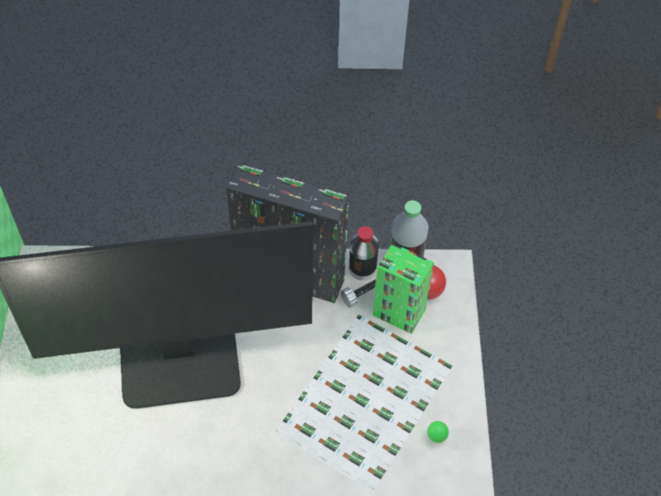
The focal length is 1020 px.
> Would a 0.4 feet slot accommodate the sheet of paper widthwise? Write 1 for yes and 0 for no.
0
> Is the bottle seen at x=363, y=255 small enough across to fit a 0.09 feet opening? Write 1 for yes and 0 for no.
0
